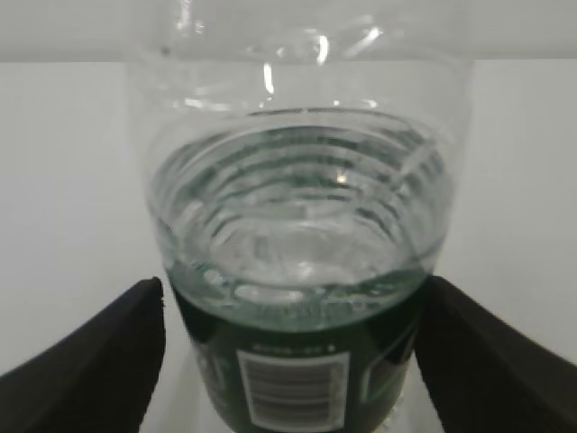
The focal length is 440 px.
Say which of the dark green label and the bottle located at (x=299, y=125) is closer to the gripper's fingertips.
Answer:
dark green label
